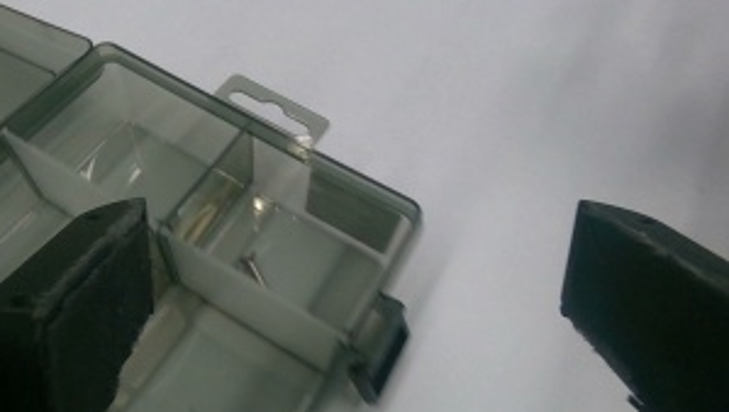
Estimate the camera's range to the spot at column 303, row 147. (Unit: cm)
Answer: about 17.7 centimetres
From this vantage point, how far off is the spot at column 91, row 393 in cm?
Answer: about 6.9 centimetres
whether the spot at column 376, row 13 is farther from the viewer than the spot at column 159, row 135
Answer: yes
